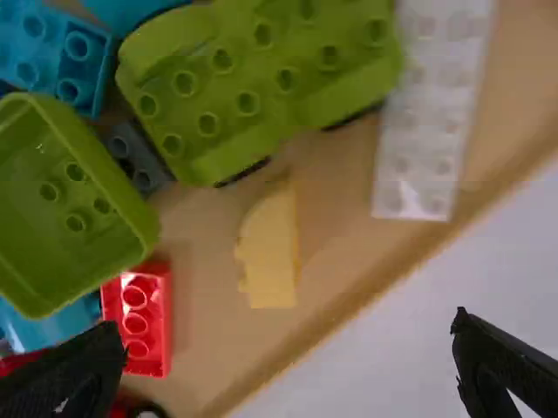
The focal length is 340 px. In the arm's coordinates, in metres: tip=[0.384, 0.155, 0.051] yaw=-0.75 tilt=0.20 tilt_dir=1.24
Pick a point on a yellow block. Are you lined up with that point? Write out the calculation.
Yellow block: at (271, 247)
Going straight down, the gripper lands at: (296, 267)
Offset right in the image ≈ -0.010 m
Offset up in the image ≈ 0.009 m
Image right, in the arm's axes = (cos(yaw), sin(yaw)) = (cos(-0.75), sin(-0.75)) = (0.732, -0.682)
Image up, in the arm's axes = (-sin(yaw), cos(yaw)) = (0.682, 0.732)
Move = offset right * image right + offset up * image up = -0.010 * (0.732, -0.682) + 0.009 * (0.682, 0.732) = (-0.001, 0.013) m
Goal = tip + move = (0.384, 0.155) + (-0.001, 0.013) = (0.383, 0.168) m
Distance to move = sqrt((-0.001)^2 + 0.013^2) = 0.013 m
Lined up (within 0.02 m)? 0.013 < 0.02, so yes
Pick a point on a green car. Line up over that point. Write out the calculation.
Green car: at (252, 78)
Going straight down, the gripper lands at: (296, 267)
Offset right in the image ≈ -0.015 m
Offset up in the image ≈ 0.072 m
Image right, in the arm's axes = (cos(yaw), sin(yaw)) = (cos(-0.75), sin(-0.75)) = (0.732, -0.682)
Image up, in the arm's axes = (-sin(yaw), cos(yaw)) = (0.682, 0.732)
Move = offset right * image right + offset up * image up = -0.015 * (0.732, -0.682) + 0.072 * (0.682, 0.732) = (0.038, 0.063) m
Goal = tip + move = (0.384, 0.155) + (0.038, 0.063) = (0.422, 0.218) m
Distance to move = sqrt(0.038^2 + 0.063^2) = 0.074 m
Lined up already (within 0.02 m)? 0.074 >= 0.02, so no
